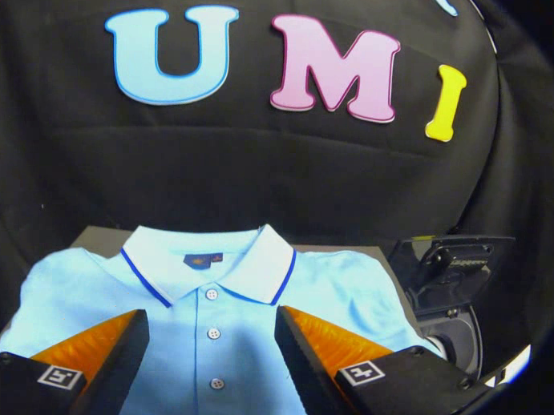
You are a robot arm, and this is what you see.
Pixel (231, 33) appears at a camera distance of 50.2 centimeters.
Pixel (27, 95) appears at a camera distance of 42.1 centimeters.
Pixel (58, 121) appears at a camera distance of 50.1 centimeters.
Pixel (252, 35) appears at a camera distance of 51.6 centimeters.
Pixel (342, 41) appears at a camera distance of 55.6 centimeters.
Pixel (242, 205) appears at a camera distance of 74.8 centimeters.
